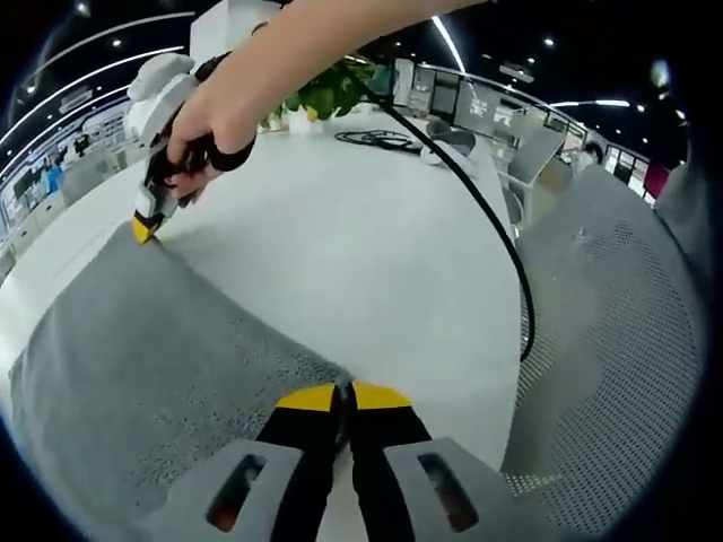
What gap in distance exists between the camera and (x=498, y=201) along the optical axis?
37.0 cm

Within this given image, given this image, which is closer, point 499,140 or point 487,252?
point 487,252

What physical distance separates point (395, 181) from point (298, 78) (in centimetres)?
28.6

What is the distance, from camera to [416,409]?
12.0 cm

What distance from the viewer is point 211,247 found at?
0.209 metres

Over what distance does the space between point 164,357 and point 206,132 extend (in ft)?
0.527

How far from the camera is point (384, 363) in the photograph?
0.142 meters

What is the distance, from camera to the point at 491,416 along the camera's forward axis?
0.375 ft

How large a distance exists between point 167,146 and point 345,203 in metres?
0.213

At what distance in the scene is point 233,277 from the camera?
18.3 centimetres

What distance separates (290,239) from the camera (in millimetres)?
227

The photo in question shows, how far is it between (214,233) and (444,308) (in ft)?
0.787

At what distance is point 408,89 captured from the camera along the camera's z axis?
4906mm

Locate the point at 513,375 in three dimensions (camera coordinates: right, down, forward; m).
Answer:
(0.117, 0.073, 0.134)

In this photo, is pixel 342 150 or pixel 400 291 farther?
pixel 342 150

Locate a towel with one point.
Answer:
(136,361)

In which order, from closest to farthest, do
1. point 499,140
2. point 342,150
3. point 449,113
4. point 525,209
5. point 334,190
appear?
point 334,190 < point 342,150 < point 525,209 < point 499,140 < point 449,113

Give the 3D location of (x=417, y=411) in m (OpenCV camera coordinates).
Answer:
(0.037, 0.080, 0.119)
